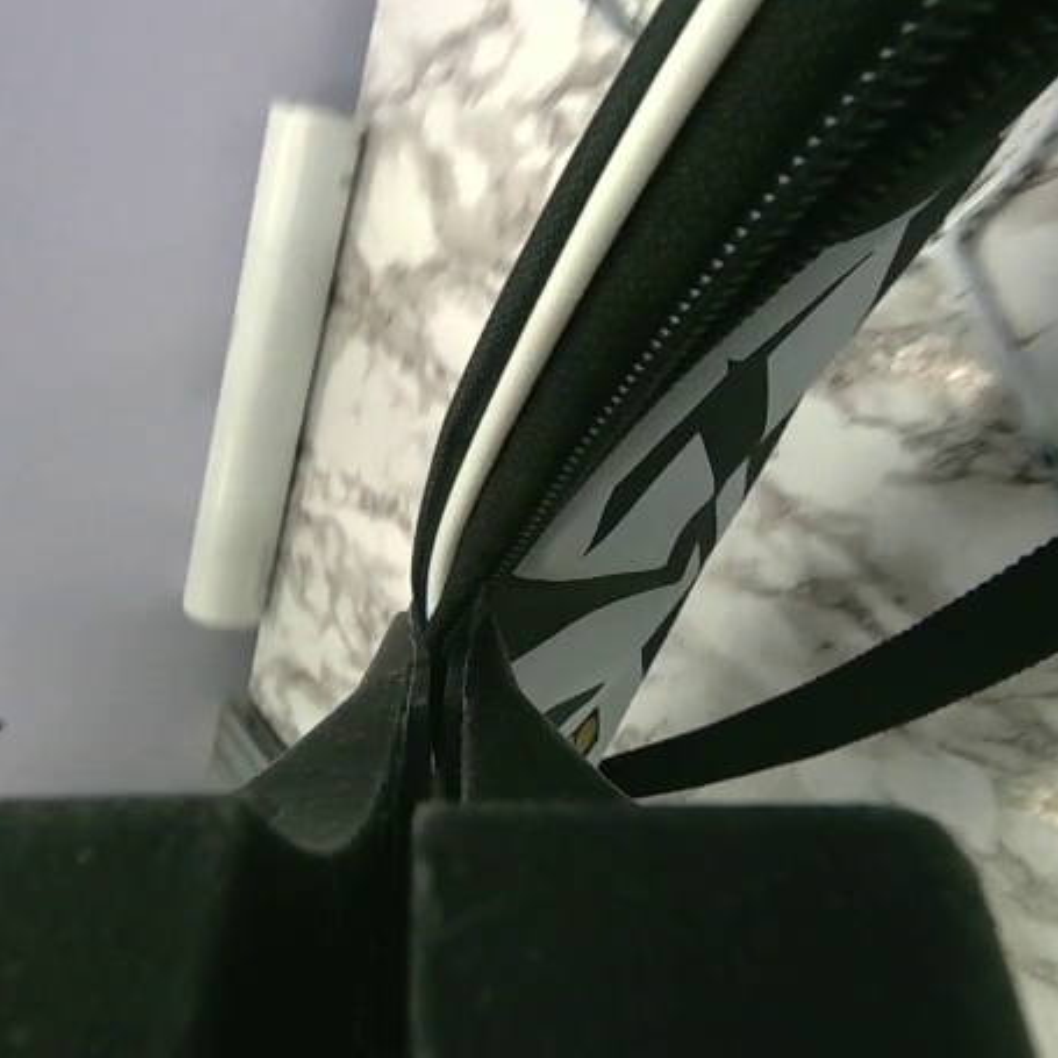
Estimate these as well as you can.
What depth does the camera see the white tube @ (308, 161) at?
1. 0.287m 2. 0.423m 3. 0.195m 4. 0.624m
4. 0.624m

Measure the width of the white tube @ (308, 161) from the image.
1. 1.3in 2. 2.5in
2. 2.5in

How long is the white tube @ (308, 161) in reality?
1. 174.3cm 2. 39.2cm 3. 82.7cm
2. 39.2cm

